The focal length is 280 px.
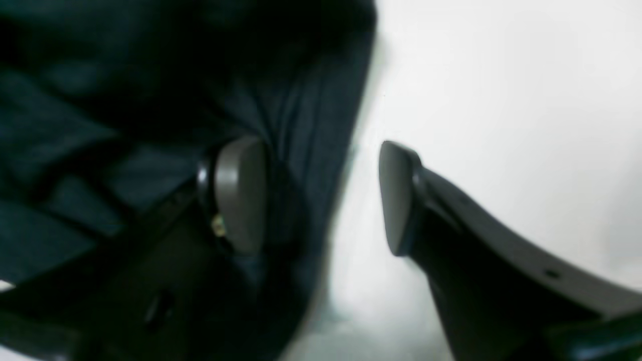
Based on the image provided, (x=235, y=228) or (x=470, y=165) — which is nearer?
(x=235, y=228)

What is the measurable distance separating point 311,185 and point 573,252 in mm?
152

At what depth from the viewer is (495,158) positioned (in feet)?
0.441

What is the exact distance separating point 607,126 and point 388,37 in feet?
0.394

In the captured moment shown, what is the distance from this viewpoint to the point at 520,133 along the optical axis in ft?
0.434

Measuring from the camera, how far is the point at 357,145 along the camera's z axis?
0.119 meters

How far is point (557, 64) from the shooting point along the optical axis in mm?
125

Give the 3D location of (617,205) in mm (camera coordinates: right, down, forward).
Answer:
(161, 14, 147)

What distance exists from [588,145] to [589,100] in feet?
0.073

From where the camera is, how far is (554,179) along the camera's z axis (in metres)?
0.140

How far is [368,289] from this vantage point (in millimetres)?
139

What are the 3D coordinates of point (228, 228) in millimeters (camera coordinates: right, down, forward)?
(-28, 15, 84)

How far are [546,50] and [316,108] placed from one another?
10.9 centimetres

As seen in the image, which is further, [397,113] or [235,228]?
[397,113]

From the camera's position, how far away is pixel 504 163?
135 mm

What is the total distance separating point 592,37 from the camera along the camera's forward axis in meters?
0.123
